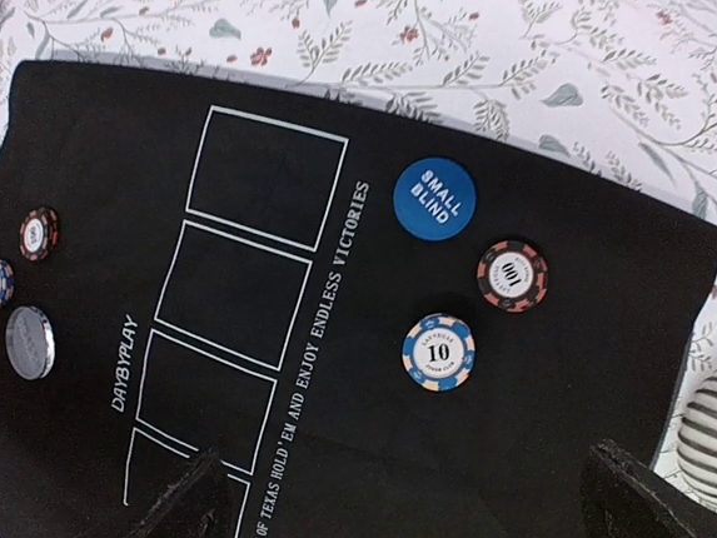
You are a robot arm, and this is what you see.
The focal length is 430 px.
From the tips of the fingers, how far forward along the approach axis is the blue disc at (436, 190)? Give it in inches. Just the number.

7.0

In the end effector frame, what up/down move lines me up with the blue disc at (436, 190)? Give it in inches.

up 0.7

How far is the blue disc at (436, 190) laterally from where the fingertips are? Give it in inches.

right 0.8

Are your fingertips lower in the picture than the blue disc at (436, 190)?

yes

